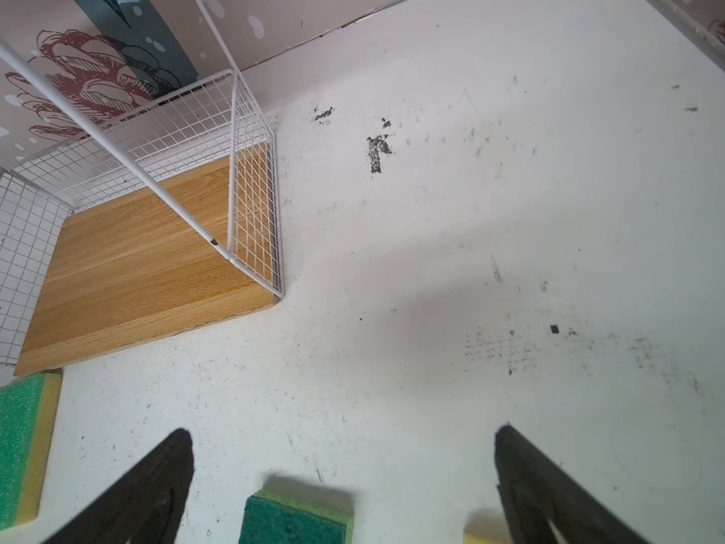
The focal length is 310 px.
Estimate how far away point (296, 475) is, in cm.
22.0
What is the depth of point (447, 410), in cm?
21.0
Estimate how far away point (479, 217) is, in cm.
25.8
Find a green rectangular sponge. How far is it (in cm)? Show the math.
Pixel: (279, 520)
Edge pixels: (243, 517), (352, 517)
Apparent size = 352 - 243 = 109 px
Actual size ≈ 7.1 cm
Distance from the camera = focal length × actual size / apparent size = 310 × 7.1 / 109 = 20.2 cm
